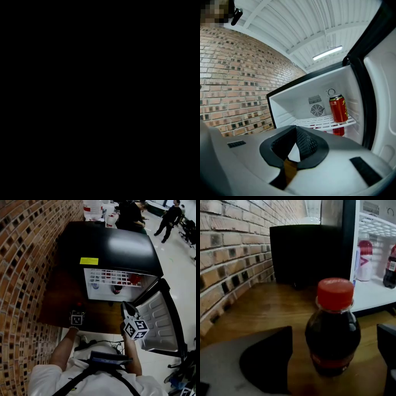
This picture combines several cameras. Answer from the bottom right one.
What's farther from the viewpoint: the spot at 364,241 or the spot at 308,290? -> The more distant is the spot at 308,290.
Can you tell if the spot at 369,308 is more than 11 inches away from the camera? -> Nope.
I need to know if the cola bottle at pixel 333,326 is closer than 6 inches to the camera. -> Yep.
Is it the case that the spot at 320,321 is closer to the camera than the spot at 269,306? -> Yep.
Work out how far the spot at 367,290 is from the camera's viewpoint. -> Estimated at 8.4 inches.
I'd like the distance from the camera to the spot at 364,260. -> It's roughly 8.7 inches from the lens.
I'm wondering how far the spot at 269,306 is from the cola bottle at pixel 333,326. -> Roughly 11.3 inches in a straight line.
